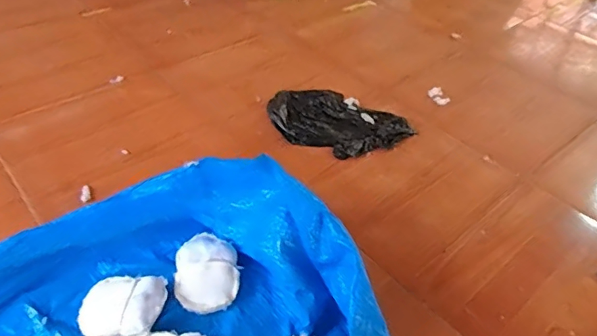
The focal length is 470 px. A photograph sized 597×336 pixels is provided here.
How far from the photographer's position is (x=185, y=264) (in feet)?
3.727

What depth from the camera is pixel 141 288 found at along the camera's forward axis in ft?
3.491

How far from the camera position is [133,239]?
4.159 feet

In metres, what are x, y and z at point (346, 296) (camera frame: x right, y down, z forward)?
(0.101, 0.274, 1.027)

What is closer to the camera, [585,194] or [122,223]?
[122,223]

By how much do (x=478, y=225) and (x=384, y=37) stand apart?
1173mm

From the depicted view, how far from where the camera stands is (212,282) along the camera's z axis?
3.654 feet

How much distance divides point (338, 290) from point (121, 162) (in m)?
0.813

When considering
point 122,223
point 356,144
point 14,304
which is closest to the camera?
point 14,304

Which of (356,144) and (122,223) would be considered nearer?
(122,223)

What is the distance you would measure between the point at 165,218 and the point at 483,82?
4.620 feet

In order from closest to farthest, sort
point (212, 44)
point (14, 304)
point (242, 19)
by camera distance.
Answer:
point (14, 304) → point (212, 44) → point (242, 19)

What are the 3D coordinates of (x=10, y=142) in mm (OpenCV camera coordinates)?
(-924, -84, 1516)

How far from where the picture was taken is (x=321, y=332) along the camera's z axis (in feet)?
3.454

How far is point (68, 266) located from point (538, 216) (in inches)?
50.88

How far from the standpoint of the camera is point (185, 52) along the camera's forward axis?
199.9cm

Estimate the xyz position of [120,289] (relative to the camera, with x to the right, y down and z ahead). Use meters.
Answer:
(-0.401, 0.272, 1.080)

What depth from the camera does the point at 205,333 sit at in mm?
1050

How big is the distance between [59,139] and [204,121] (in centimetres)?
46.4

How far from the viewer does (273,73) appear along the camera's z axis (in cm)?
191.2

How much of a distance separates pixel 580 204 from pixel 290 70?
46.21 inches

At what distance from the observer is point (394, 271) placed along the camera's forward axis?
4.051 ft

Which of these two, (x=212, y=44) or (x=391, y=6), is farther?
(x=391, y=6)
